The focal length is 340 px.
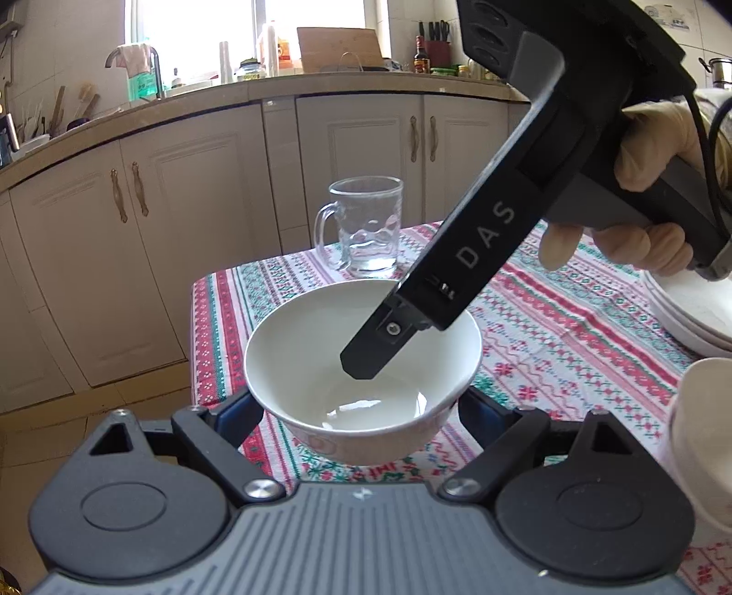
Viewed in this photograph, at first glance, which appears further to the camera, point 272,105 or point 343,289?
point 272,105

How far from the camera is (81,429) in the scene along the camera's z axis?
793 millimetres

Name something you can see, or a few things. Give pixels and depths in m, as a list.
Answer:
- white bowl (313, 370): 0.180 m

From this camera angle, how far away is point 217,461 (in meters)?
0.068

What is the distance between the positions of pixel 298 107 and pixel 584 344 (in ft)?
2.662

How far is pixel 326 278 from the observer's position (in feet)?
1.235

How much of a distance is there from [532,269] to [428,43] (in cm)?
132.0

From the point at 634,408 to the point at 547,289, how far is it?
172 millimetres

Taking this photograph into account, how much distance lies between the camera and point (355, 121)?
0.822 m

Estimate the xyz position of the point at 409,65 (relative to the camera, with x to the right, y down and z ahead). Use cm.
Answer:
(20.1, -103.8, 118.1)

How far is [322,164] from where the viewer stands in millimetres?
848

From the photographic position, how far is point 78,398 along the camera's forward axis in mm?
806

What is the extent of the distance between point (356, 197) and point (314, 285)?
0.350 ft

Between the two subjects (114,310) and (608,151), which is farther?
(114,310)

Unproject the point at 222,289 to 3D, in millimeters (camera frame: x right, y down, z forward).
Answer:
(-162, -22, 372)

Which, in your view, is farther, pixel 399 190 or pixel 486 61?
pixel 399 190

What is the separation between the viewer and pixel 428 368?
0.566 ft

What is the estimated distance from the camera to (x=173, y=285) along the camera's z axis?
32.54 inches
